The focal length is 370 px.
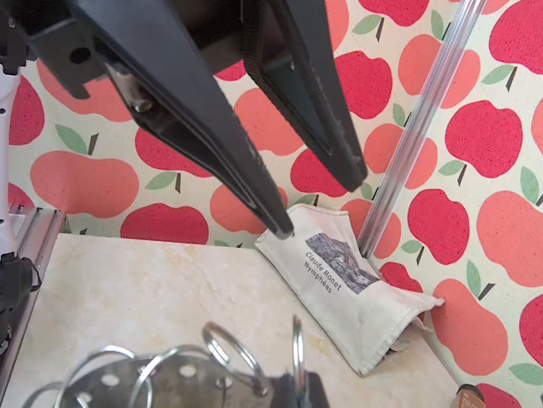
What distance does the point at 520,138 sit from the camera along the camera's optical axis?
671 mm

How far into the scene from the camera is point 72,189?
0.759 metres

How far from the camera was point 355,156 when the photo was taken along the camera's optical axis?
0.368 ft

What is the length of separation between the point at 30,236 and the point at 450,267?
819mm

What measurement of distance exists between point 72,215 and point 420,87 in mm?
816

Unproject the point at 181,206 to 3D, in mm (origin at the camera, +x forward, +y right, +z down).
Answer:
(836, -194, 2)

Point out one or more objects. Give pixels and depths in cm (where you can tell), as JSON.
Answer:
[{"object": "keyring", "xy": [156, 386]}, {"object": "table", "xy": [134, 290], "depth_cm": 65.8}]

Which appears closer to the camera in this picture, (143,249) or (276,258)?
(143,249)

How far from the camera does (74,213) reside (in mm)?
783

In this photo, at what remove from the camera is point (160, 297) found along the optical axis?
2.172ft

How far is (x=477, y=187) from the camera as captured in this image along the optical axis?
29.32 inches

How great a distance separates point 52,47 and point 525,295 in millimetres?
757

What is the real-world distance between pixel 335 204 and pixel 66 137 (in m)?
0.611

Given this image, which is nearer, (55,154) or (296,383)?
(296,383)

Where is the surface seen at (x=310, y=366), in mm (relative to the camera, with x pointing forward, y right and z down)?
(629, 67, 249)

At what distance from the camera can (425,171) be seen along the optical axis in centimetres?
87.6

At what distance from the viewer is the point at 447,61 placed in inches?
32.25

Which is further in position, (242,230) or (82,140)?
(242,230)
